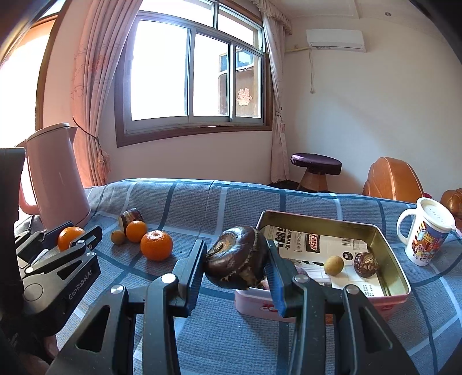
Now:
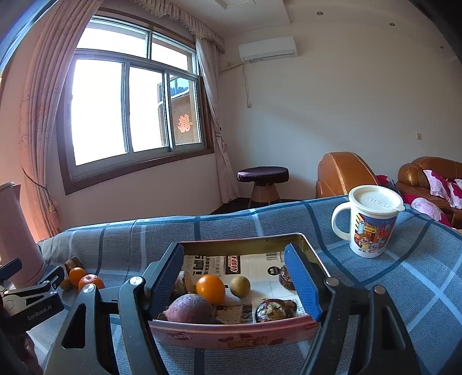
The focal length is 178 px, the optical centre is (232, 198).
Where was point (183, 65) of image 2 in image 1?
[249, 40]
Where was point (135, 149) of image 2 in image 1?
[194, 113]
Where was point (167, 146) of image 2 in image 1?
[227, 115]
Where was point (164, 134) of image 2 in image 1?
[225, 104]
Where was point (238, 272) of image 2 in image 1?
[317, 251]
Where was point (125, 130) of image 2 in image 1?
[187, 93]
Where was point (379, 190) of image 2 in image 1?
[438, 206]
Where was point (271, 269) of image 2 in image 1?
[346, 254]
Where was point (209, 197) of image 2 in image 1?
[260, 173]
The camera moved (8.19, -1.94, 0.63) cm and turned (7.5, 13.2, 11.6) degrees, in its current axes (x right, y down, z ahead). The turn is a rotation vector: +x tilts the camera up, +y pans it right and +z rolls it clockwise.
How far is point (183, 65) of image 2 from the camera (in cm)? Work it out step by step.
In image 1: (249, 40)
Lens distortion: too large to triangulate
Depth by eye ≈ 177.1 cm
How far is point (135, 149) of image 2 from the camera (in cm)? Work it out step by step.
In image 1: (194, 113)
Lens distortion: too large to triangulate
Depth by eye ≈ 133.0 cm
